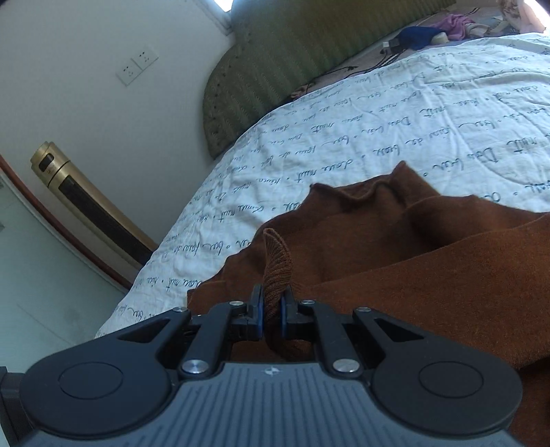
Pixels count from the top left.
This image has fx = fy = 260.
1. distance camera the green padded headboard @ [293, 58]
90.7 cm
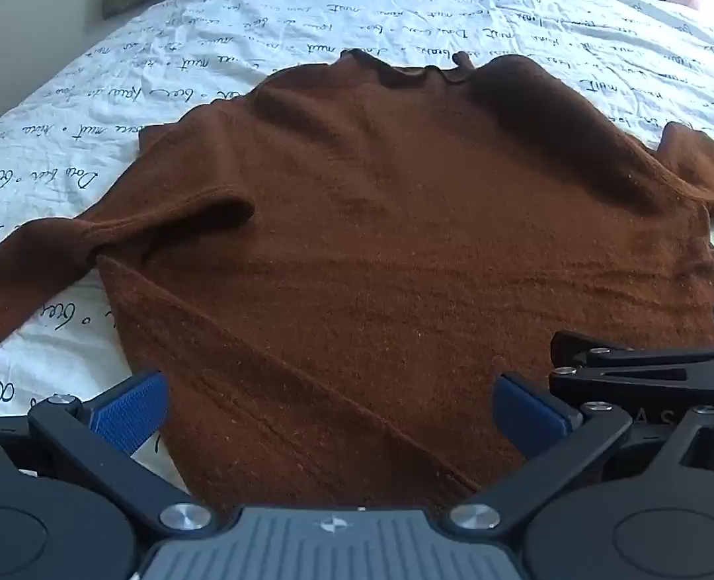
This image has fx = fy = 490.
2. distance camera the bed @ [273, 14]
56.5 cm
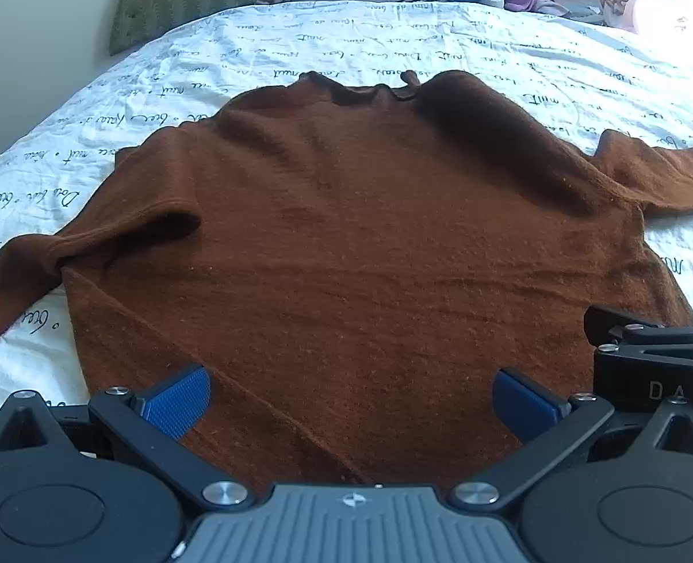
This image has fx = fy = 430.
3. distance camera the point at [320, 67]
49.0 cm
